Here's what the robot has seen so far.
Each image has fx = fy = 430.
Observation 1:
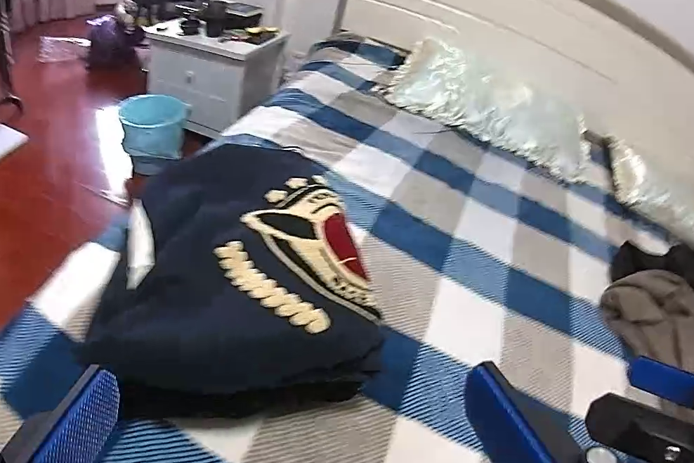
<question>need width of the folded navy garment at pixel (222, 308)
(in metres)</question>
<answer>0.300 m.</answer>
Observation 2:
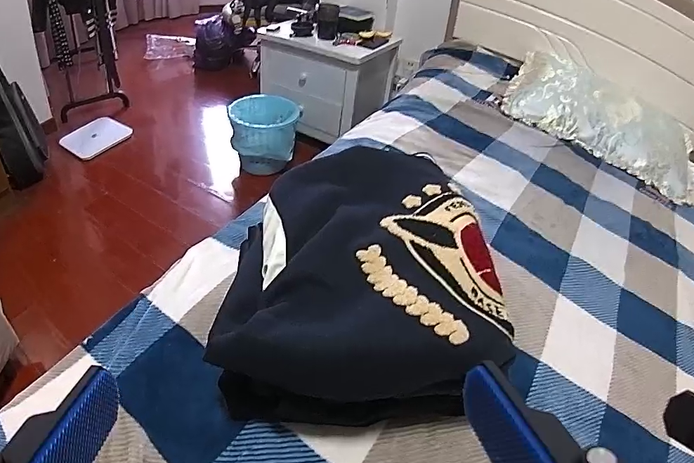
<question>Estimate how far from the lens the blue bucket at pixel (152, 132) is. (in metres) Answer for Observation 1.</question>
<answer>1.438 m.</answer>
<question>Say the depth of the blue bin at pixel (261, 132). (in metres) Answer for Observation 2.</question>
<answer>1.486 m.</answer>
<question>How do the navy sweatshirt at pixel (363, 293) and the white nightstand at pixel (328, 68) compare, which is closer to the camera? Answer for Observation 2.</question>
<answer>The navy sweatshirt.</answer>
